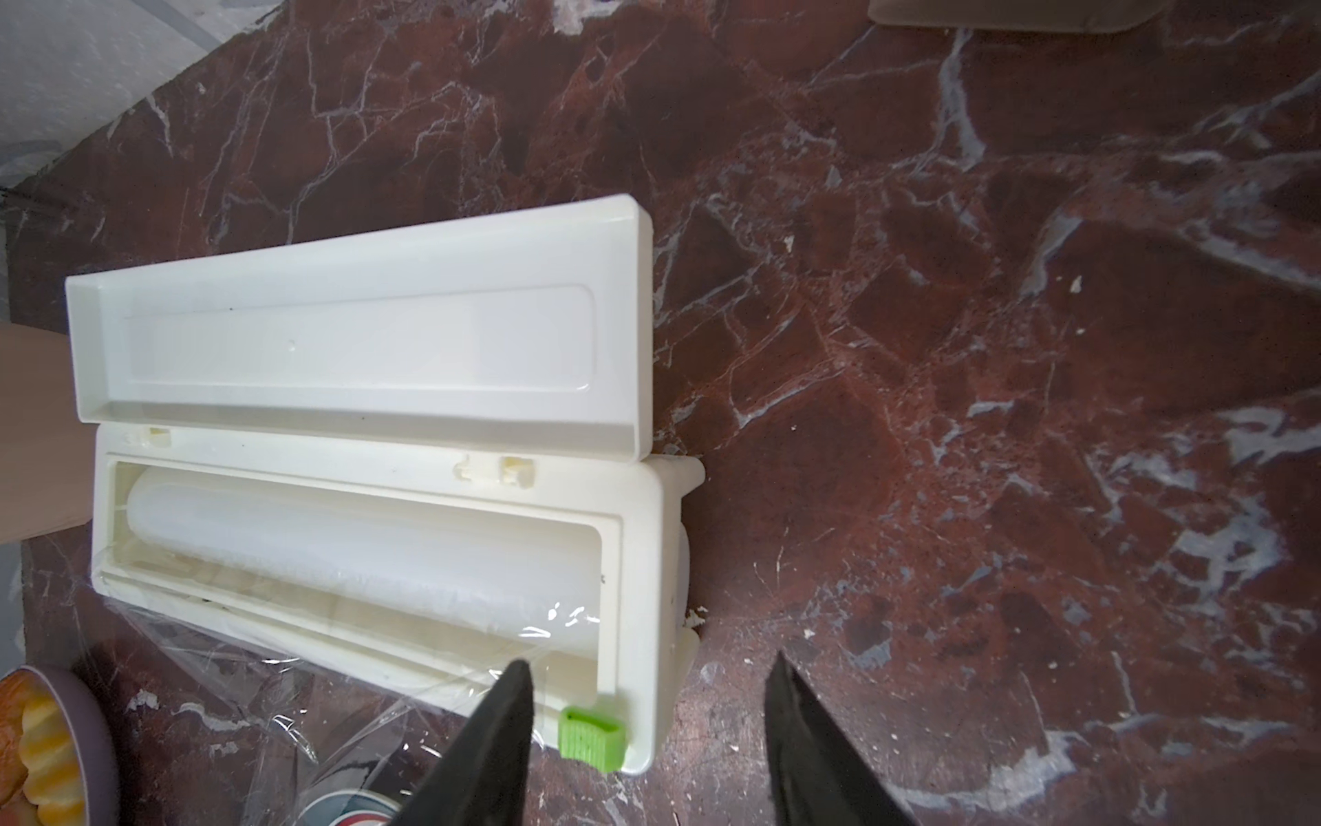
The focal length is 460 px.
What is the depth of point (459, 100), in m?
0.269
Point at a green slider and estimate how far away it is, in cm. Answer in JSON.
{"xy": [593, 741], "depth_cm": 14.1}
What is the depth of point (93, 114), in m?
0.411
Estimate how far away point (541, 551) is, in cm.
16.2
